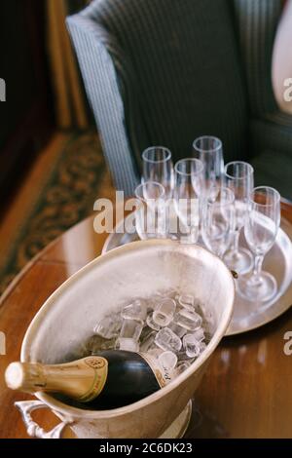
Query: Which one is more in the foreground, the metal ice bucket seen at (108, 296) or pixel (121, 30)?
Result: the metal ice bucket seen at (108, 296)
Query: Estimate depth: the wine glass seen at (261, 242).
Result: 1.45 metres
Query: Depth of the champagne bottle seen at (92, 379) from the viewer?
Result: 1.12 metres
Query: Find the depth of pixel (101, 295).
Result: 1.25 metres
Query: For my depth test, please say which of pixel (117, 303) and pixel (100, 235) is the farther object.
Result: pixel (100, 235)
